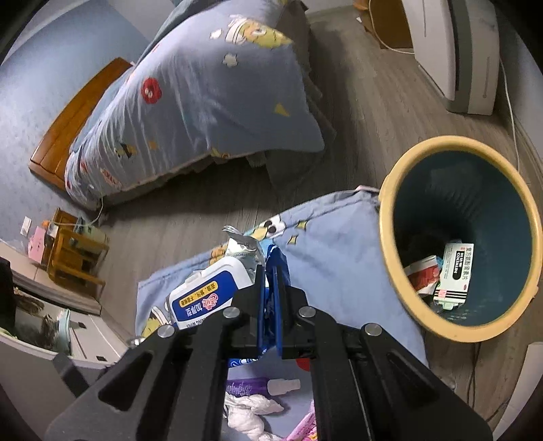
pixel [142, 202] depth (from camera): 1109 mm
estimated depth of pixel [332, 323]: 71 mm
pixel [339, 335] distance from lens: 64 mm
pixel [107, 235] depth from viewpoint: 1297 mm
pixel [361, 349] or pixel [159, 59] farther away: Pixel [159, 59]
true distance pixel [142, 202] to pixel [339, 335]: 1324 mm
